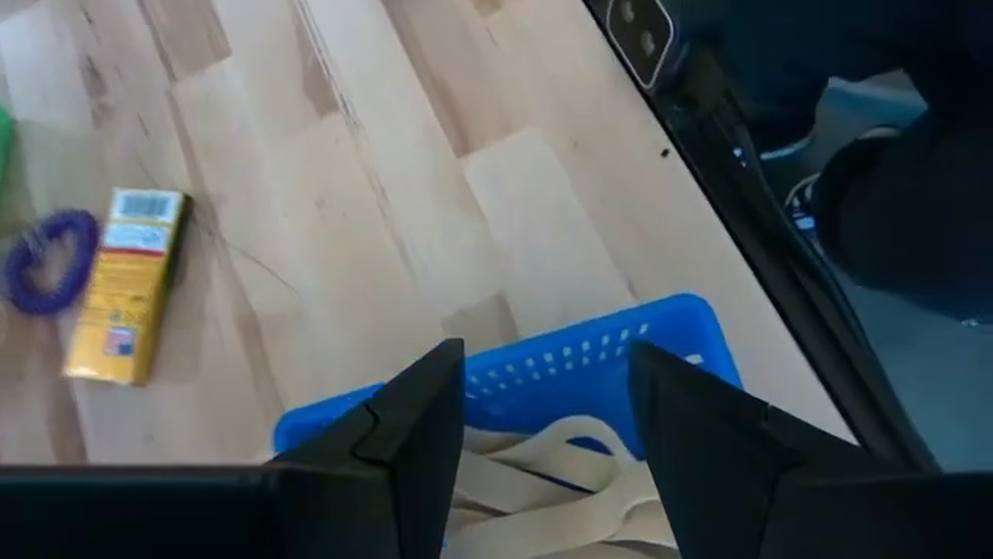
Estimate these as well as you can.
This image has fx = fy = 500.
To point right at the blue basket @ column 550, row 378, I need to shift 1 cm right and 5 cm down.
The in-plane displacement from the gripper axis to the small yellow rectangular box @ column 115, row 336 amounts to 19 cm left and 5 cm down.
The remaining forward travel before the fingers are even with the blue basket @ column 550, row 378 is 9 cm.
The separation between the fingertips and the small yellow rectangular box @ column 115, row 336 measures 23 cm.
